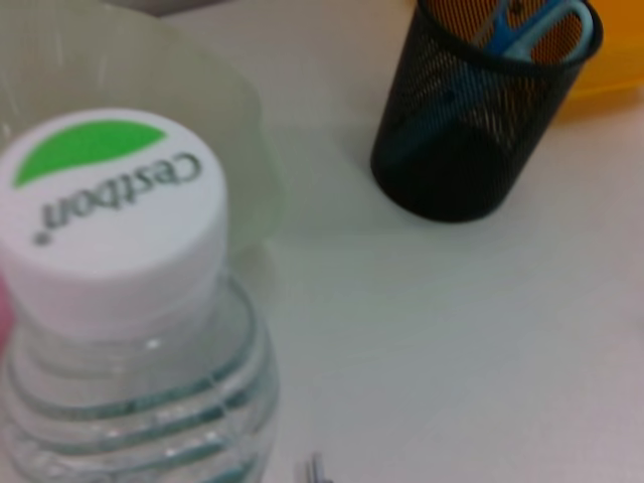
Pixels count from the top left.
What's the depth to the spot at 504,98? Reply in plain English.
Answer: That's 26.5 centimeters.
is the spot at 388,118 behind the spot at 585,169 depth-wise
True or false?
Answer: False.
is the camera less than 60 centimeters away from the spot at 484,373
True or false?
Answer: True.
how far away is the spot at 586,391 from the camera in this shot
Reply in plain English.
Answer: The spot at 586,391 sits about 27.8 centimeters away.
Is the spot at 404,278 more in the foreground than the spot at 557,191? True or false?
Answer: True.
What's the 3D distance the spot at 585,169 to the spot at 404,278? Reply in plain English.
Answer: Close to 14.7 centimeters.
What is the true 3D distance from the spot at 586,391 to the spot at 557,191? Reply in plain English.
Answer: Close to 12.4 centimeters.
